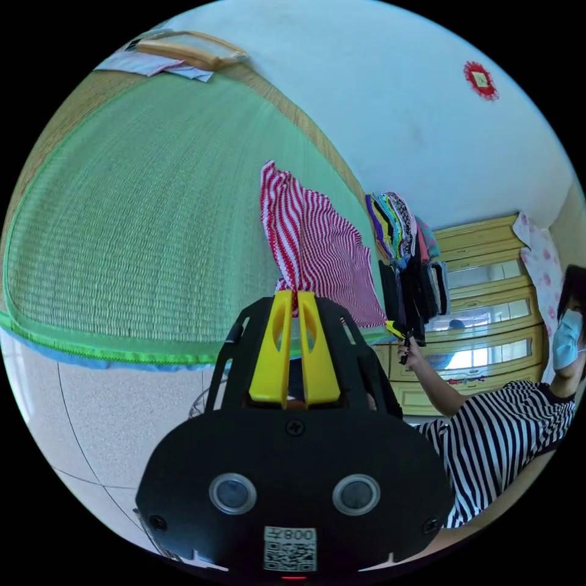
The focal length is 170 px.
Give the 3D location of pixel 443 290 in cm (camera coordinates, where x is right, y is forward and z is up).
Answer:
(126.5, 114.4, 7.4)

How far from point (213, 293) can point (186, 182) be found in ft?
0.62

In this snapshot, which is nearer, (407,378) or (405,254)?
(405,254)

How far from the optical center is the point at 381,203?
1071 millimetres

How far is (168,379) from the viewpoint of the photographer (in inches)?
24.96

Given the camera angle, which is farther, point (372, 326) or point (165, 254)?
point (372, 326)

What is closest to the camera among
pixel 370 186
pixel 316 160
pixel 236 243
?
pixel 236 243

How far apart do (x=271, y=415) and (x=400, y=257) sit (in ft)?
5.13

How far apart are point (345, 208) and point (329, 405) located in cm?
82.1

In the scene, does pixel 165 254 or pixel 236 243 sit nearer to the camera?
pixel 165 254

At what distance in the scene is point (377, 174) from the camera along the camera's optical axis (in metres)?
1.01

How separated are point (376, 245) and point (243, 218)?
108.6 centimetres

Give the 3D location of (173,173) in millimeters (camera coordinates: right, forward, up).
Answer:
(-193, 183, 197)

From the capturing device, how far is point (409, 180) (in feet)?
3.26

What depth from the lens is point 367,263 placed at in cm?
73.2

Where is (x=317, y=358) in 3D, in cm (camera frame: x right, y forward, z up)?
(1.0, 7.7, -2.7)

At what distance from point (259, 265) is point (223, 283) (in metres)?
0.08

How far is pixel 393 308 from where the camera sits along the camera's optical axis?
112.3cm

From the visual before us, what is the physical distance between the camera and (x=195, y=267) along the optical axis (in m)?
0.21

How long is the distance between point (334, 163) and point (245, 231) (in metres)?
0.81

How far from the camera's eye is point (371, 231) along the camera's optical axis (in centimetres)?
105.0

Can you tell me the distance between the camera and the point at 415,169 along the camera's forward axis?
0.87 m

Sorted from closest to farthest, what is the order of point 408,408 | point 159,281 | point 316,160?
point 159,281, point 316,160, point 408,408
